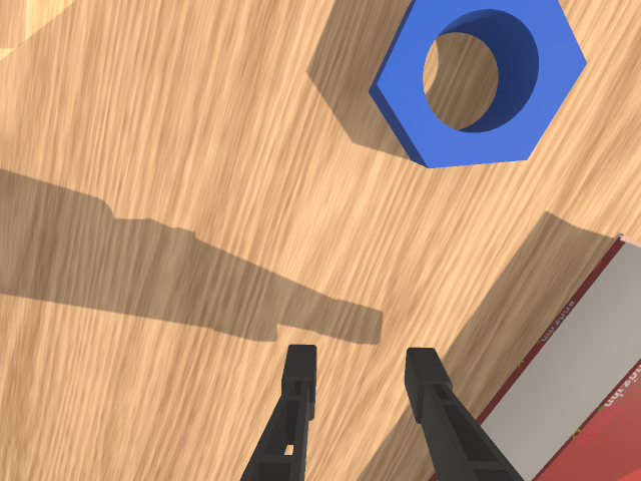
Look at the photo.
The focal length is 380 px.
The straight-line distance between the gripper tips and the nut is eight centimetres.
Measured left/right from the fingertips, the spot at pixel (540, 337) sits six centimetres right.
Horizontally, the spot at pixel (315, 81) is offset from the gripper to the left.
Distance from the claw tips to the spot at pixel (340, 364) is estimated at two centimetres.
